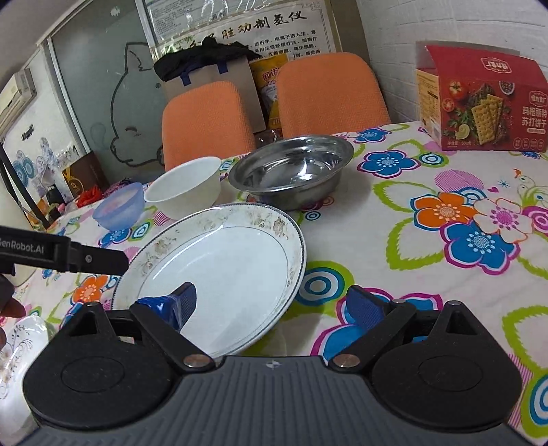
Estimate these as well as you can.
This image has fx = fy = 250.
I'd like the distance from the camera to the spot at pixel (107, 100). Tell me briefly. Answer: Measured from the camera, the spot at pixel (107, 100) is 125.0 cm away.
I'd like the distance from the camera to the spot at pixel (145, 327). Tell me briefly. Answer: Measured from the camera, the spot at pixel (145, 327) is 6.8 cm away.
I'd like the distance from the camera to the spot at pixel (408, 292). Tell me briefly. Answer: Measured from the camera, the spot at pixel (408, 292) is 16.2 cm away.
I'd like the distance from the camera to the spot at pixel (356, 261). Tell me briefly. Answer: Measured from the camera, the spot at pixel (356, 261) is 20.2 cm away.
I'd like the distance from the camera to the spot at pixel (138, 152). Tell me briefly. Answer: Measured from the camera, the spot at pixel (138, 152) is 147.8 cm away.
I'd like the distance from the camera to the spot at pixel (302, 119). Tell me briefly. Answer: Measured from the camera, the spot at pixel (302, 119) is 81.7 cm away.
